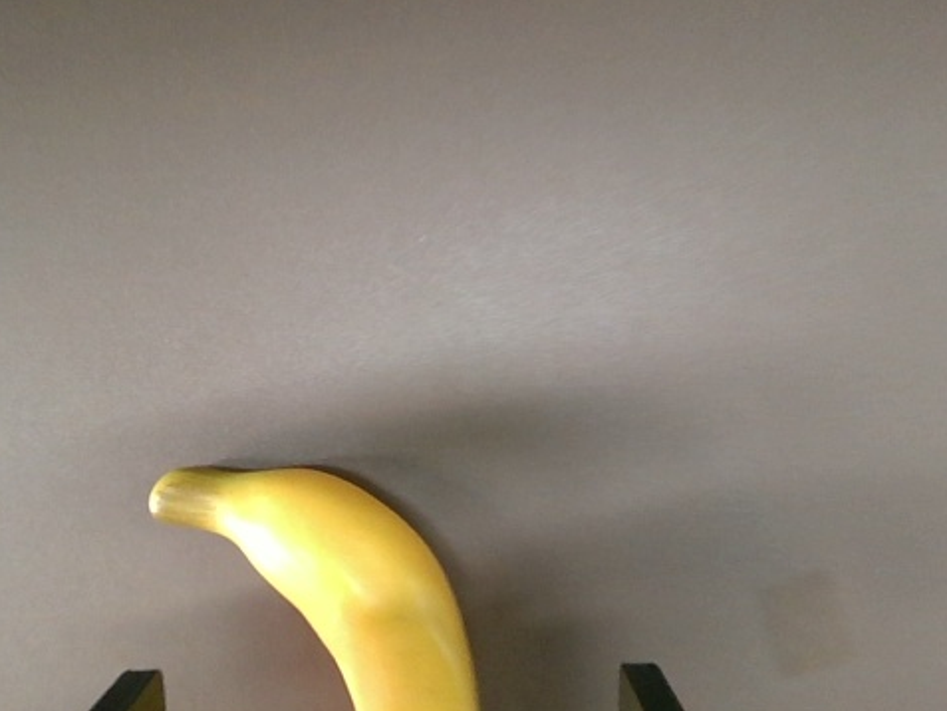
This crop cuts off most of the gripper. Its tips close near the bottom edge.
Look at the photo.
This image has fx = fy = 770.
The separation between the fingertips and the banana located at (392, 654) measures 46 mm.
